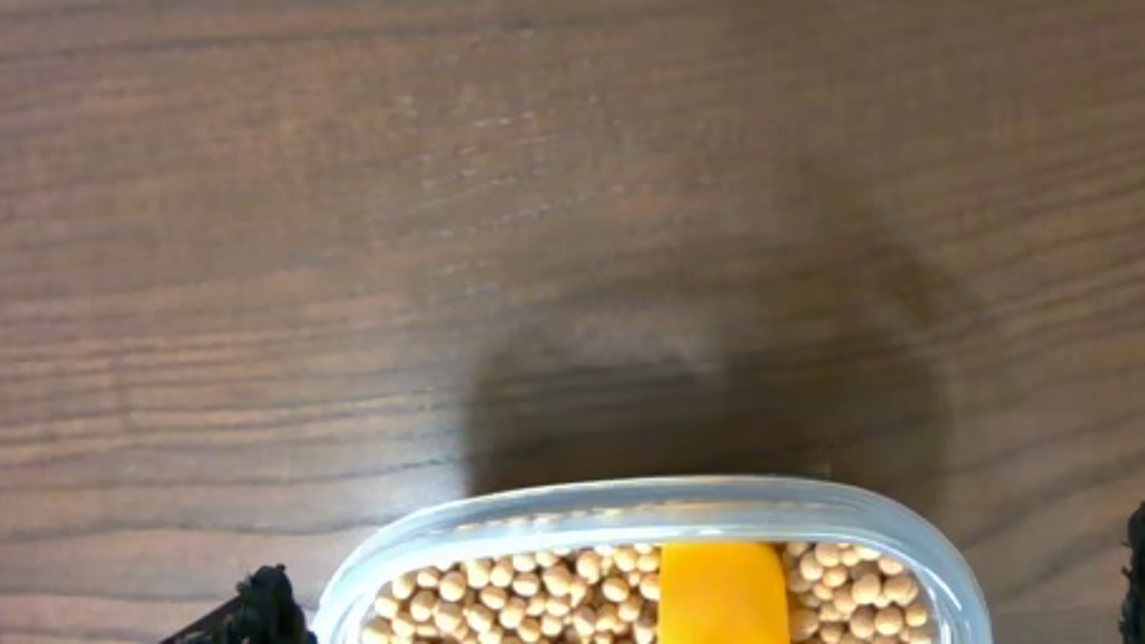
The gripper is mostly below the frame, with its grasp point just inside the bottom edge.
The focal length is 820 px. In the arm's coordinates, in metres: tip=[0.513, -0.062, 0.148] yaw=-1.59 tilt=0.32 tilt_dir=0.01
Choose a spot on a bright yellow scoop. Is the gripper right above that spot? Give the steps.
Bright yellow scoop: pixel (726, 607)
Spot straight below the gripper: (695, 384)
Error right in the image: about 0.008 m
Error up in the image: about -0.040 m
Image right, in the arm's axes = (cos(yaw), sin(yaw)) = (cos(-1.59), sin(-1.59)) = (-0.019, -1.000)
Image up, in the arm's axes = (-sin(yaw), cos(yaw)) = (1.000, -0.019)
Move = error right * image right + error up * image up = 0.008 * (-0.019, -1.000) + (-0.040) * (1.000, -0.019) = (-0.040, -0.007) m
Target = tip + move = (0.513, -0.062) + (-0.040, -0.007) = (0.473, -0.069) m
Distance to move = sqrt((-0.040)^2 + (-0.007)^2) = 0.041 m
Lined up (within 0.02 m)? 0.041 >= 0.02, so no
